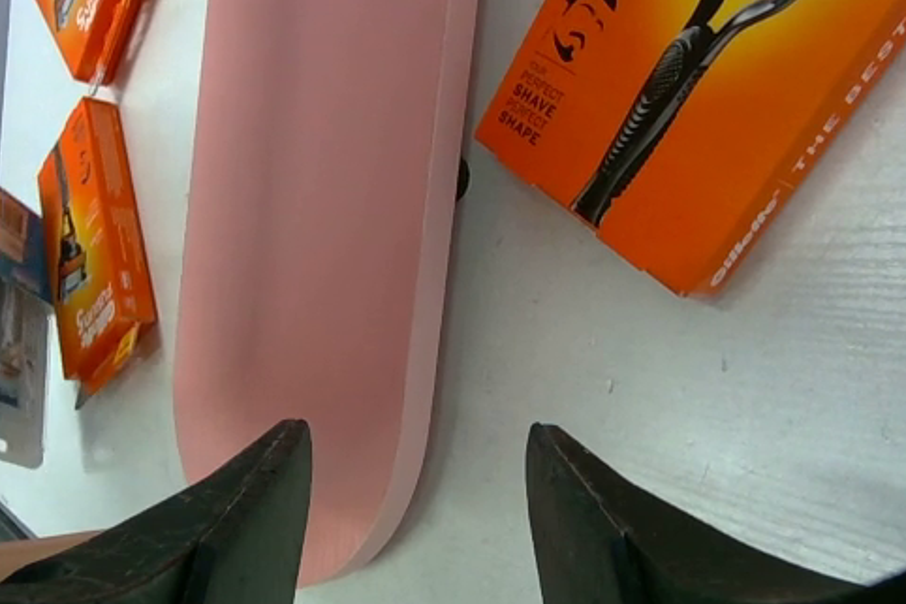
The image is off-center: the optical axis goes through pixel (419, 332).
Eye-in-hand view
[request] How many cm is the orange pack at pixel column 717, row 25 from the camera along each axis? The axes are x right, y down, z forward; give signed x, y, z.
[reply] (8.0, -8.3, 19.8)
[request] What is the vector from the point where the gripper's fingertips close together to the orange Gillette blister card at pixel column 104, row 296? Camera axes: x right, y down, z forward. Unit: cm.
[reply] (-19.7, -4.2, 32.0)
